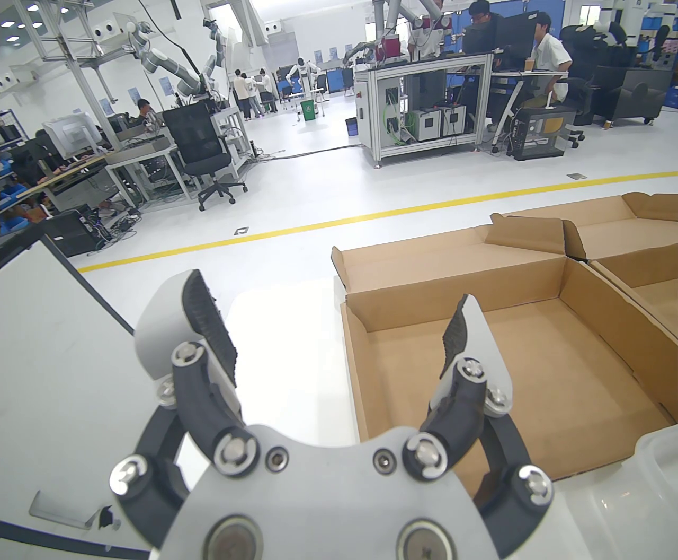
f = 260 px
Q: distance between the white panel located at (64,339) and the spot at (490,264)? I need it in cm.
64.5 cm
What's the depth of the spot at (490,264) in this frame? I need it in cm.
35.4 cm
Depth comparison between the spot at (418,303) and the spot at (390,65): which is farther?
The spot at (390,65)
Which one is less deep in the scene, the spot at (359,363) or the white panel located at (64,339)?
The spot at (359,363)
